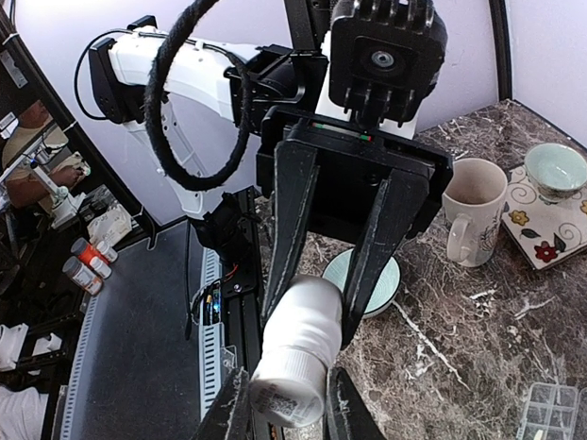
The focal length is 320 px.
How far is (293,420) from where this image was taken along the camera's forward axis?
0.081m

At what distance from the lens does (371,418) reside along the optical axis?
0.065 metres

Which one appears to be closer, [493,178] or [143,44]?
[143,44]

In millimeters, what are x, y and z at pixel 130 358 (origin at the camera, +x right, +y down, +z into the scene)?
(-316, 270, 536)

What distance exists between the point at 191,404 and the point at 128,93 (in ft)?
1.483

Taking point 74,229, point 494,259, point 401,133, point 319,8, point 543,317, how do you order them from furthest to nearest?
point 74,229 > point 494,259 > point 543,317 > point 319,8 > point 401,133

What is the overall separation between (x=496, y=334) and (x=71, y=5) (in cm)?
90.5

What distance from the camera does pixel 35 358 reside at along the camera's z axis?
0.603 metres

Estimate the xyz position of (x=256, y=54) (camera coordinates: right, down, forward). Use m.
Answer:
(-0.032, -0.144, 0.255)

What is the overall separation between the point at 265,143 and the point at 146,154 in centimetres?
62.5

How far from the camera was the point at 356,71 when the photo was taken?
0.328 ft

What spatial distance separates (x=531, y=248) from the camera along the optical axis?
390mm

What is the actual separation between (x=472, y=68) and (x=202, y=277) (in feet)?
2.622

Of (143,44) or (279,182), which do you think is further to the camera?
(143,44)

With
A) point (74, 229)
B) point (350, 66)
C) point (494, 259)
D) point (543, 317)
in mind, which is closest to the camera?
point (350, 66)

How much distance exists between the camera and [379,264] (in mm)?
127

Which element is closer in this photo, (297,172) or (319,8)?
(297,172)

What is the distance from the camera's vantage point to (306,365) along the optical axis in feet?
0.292

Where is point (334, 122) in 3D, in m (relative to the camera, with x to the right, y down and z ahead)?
(0.021, -0.049, 0.157)

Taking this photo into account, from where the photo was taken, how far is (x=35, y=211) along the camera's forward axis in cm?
292.7

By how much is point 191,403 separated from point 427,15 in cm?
53.5

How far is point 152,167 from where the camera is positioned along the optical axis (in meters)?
0.710

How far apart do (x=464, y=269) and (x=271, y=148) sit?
1.283ft
